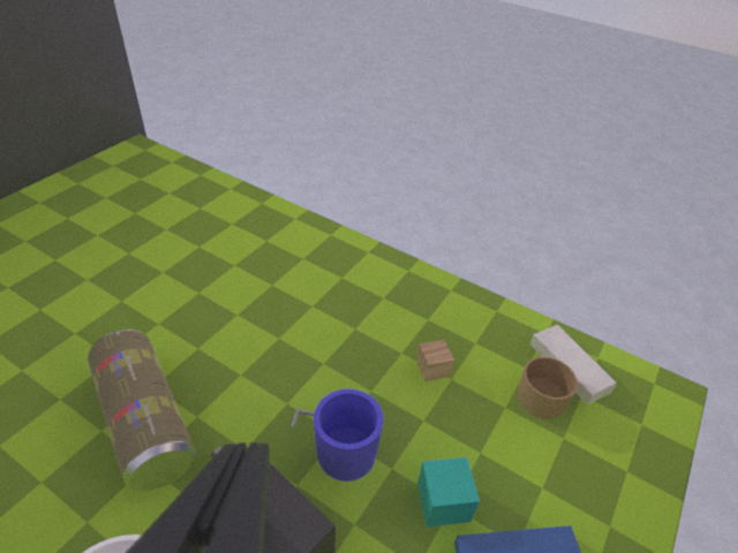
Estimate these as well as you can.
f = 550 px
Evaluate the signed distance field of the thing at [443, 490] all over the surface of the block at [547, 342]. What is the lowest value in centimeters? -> 14.9 cm
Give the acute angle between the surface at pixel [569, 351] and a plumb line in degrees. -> 90°
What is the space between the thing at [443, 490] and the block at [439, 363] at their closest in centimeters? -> 9.8 cm
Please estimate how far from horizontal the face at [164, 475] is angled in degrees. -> 90°
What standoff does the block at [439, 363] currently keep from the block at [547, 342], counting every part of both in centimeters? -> 9.5 cm
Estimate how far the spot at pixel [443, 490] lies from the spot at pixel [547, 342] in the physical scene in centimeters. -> 20.5 cm
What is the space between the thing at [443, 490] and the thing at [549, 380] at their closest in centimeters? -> 9.6 cm
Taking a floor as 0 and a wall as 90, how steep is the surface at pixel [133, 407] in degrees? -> 8°
